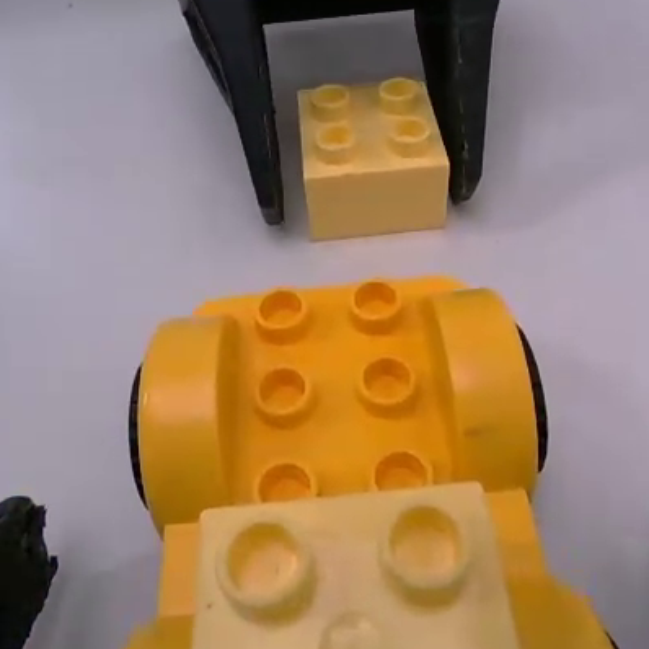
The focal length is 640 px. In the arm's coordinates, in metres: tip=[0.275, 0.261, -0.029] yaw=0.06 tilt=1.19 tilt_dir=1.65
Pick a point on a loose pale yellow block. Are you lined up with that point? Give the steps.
Loose pale yellow block: pixel (377, 201)
Spot straight below the gripper: (355, 530)
Gap right in the picture ≈ 0.006 m
Gap up in the picture ≈ 0.076 m
Picture right, in the arm's axes = (cos(yaw), sin(yaw)) = (cos(0.06), sin(0.06)) = (0.998, 0.060)
Picture up, in the arm's axes = (-sin(yaw), cos(yaw)) = (-0.060, 0.998)
Move = gap right · picture right + gap up · picture up = 0.006 · (0.998, 0.060) + 0.076 · (-0.060, 0.998) = (0.001, 0.076) m
Target = tip + move = (0.275, 0.261) + (0.001, 0.076) = (0.276, 0.337) m
Length of the move = √(0.001² + 0.076²) = 0.076 m
Lined up (within 0.02 m)? 0.076 ≥ 0.02, so no
